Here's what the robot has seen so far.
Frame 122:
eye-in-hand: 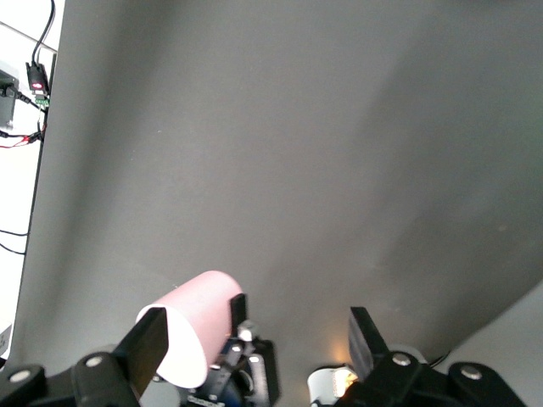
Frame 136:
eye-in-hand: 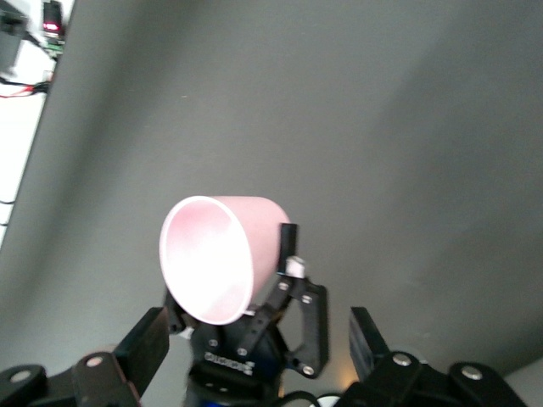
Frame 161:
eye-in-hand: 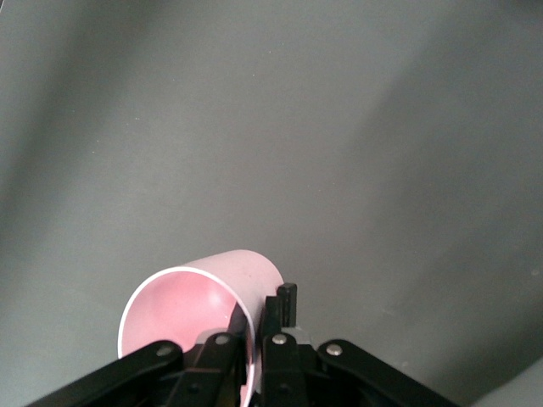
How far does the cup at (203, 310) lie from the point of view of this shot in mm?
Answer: 219 millimetres
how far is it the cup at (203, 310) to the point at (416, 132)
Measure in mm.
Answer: 474 millimetres
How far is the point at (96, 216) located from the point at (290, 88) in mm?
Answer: 428 millimetres
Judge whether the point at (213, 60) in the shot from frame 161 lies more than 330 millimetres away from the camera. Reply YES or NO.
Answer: YES
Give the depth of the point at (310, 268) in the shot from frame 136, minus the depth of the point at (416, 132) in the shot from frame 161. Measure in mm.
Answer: 184 millimetres
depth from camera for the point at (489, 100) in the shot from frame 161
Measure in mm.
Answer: 524 millimetres
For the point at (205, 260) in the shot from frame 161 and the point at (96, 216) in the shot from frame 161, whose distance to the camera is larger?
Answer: the point at (96, 216) in the shot from frame 161
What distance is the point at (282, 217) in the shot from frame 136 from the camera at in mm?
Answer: 253 millimetres
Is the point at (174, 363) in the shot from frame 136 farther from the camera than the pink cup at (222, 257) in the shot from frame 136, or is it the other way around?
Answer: the point at (174, 363) in the shot from frame 136
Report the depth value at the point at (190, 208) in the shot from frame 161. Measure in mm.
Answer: 606 millimetres
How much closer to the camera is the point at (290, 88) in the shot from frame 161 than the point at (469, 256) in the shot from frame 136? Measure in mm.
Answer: 133 millimetres
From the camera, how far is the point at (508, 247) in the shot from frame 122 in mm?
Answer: 744 millimetres
